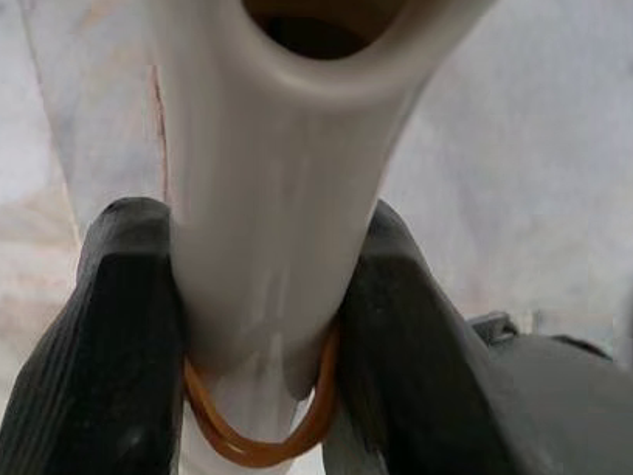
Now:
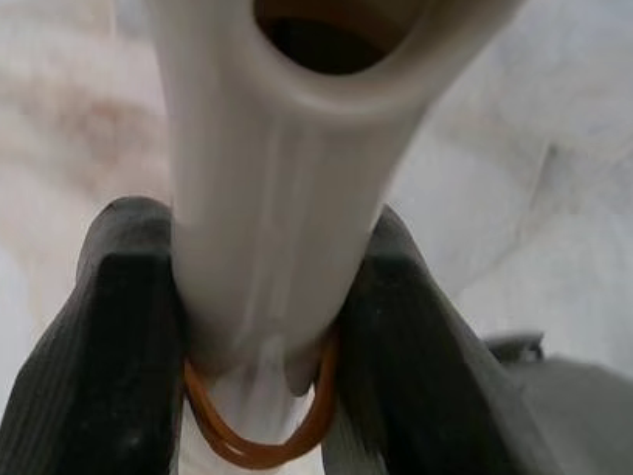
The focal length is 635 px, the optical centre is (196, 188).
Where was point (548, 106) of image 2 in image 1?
[531, 266]
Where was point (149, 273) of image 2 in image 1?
on the gripper
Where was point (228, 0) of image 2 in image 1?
moved
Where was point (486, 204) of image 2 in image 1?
hidden
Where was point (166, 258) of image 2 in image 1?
on the gripper
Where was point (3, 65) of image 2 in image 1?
out of view
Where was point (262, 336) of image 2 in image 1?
on the gripper
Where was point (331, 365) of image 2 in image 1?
on the gripper
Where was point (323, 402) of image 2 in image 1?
on the gripper
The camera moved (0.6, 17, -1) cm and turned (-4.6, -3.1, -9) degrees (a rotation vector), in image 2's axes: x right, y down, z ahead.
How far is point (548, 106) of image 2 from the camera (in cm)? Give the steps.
In image 1: (531, 266)
Lens distortion: small
Corrected for the turn = (531, 266) rotated by (4.6, 3.1, 9) degrees = (560, 271)
Parallax in y = 271 - 106 = 165 px
Pixels from centre = 271 - 188 = 83 px
Depth = (focal length * move down - pixels from centre * move ahead) / parallax = (635 * 17 - 83 * (-1)) / 165 = (10795 - (-83)) / 165 = 10878 / 165 = 65.9 cm
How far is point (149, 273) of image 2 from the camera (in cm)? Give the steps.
In image 1: it moves with the camera, so can't triangulate
Estimated depth ≈ 6.9 cm
